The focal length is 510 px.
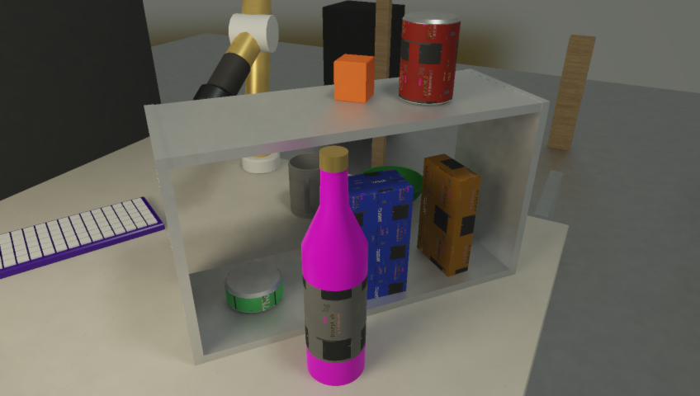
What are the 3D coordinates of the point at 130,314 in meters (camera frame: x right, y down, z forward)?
(-0.321, 0.171, 0.745)

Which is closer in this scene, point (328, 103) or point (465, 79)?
point (328, 103)

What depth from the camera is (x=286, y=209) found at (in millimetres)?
1018

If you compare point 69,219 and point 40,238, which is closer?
point 40,238

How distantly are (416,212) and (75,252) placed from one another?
0.620 metres

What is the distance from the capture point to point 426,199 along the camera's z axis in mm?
816

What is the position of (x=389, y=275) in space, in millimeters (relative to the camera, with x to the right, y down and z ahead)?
(58, 115, 748)

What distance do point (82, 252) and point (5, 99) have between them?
387mm

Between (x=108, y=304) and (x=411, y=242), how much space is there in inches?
19.52

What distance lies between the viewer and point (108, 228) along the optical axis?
920 mm

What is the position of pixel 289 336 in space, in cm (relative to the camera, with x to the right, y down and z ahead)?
(-8.4, 19.1, 70.2)

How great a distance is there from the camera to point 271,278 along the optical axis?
0.745 meters

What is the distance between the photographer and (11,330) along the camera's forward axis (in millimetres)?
715

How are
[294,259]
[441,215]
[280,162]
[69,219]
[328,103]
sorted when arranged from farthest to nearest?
[280,162], [69,219], [294,259], [441,215], [328,103]

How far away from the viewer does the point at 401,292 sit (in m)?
0.773

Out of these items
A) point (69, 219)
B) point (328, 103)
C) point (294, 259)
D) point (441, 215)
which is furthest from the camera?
point (69, 219)

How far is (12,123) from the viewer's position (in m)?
1.028

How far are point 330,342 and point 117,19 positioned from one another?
3.222ft

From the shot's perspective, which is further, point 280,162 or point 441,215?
point 280,162

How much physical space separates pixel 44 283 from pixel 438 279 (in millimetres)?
626

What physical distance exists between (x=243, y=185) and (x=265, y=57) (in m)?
0.278

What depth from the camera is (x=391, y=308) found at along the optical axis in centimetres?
75.7

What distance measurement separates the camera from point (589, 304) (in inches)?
77.13
